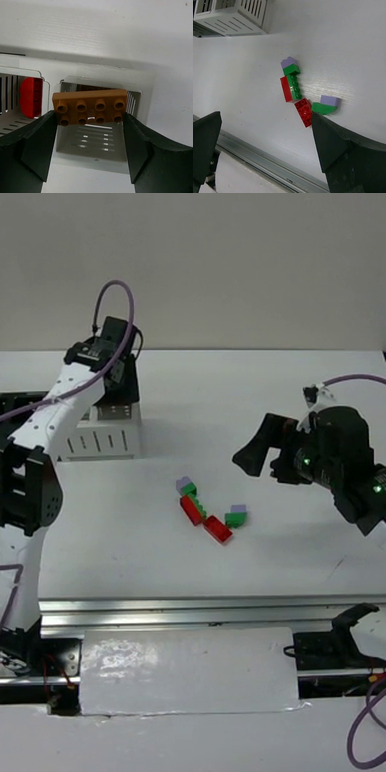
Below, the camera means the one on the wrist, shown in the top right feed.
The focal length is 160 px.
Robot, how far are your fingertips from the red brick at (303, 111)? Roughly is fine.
24 centimetres
